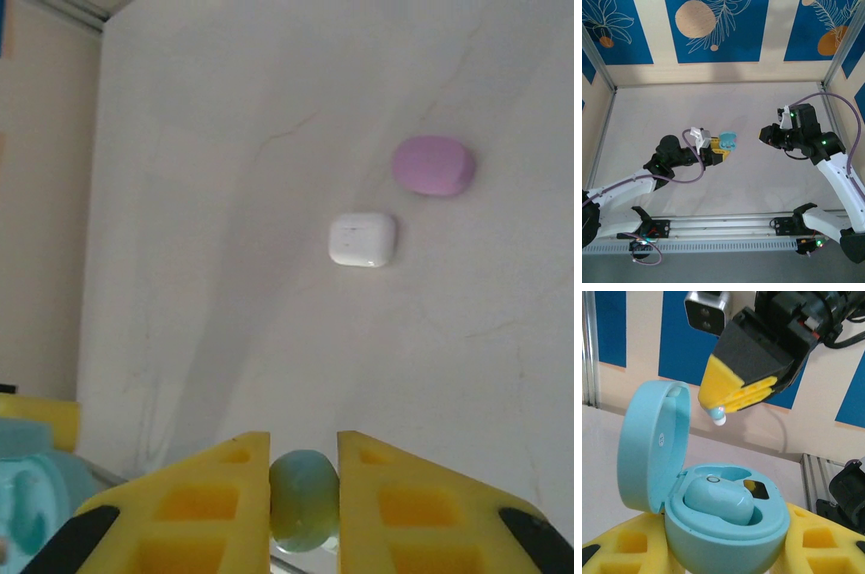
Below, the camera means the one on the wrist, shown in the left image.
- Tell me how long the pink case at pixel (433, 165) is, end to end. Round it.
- Looks like 6 centimetres.
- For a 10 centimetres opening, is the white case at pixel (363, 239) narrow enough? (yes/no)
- yes
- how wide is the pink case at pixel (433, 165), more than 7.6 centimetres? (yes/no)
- no
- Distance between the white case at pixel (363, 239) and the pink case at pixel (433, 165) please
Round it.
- Approximately 8 centimetres.
